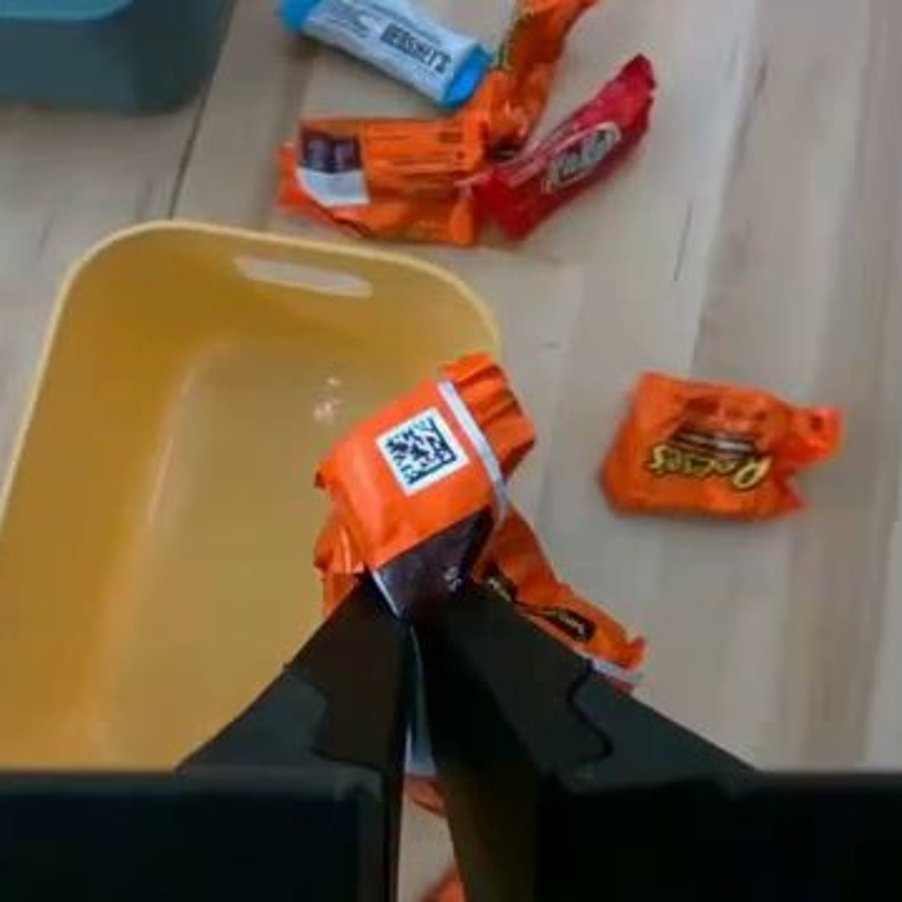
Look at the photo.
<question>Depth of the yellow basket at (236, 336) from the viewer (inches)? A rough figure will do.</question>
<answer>Its depth is about 13 in.</answer>
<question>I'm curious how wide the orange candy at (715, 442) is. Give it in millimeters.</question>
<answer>That'd be about 63 mm.</answer>
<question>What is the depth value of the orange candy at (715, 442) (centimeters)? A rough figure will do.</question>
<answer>Maybe 29 cm.</answer>
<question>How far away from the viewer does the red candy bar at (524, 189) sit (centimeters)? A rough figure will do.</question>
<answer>About 31 cm from the camera.</answer>
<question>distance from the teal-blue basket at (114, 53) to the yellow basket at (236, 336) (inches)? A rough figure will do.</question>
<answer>Close to 5 in.</answer>
